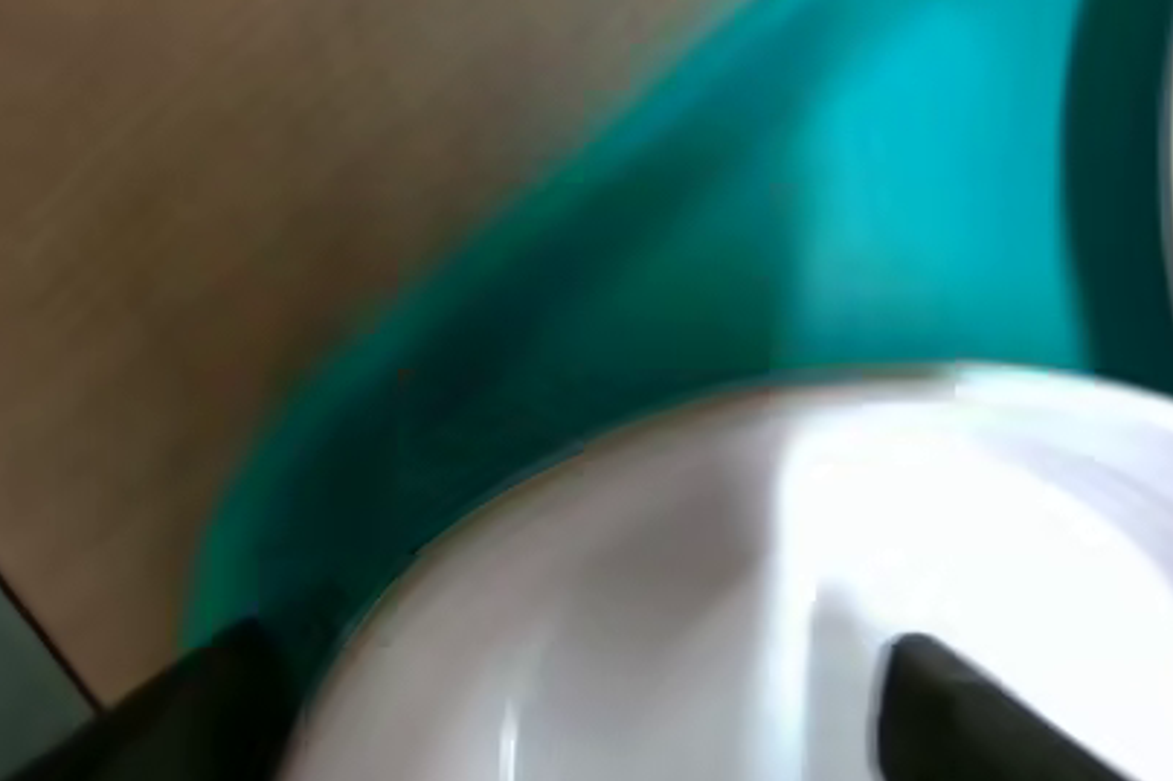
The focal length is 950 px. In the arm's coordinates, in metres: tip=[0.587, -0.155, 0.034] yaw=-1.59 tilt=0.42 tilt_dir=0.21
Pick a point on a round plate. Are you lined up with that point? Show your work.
Round plate: pixel (599, 692)
Where the gripper would land: (588, 635)
Offset right in the image ≈ 0.001 m
Offset up in the image ≈ -0.006 m
Image right, in the arm's axes = (cos(yaw), sin(yaw)) = (cos(-1.59), sin(-1.59)) = (-0.019, -1.000)
Image up, in the arm's axes = (-sin(yaw), cos(yaw)) = (1.000, -0.019)
Move = offset right × image right + offset up × image up = 0.001 × (-0.019, -1.000) + (-0.006) × (1.000, -0.019) = (-0.006, -0.001) m
Target = tip + move = (0.587, -0.155) + (-0.006, -0.001) = (0.581, -0.156) m
Distance to move = √((-0.006)² + (-0.001)²) = 0.006 m
Lined up (within 0.02 m)? 0.006 < 0.02, so yes
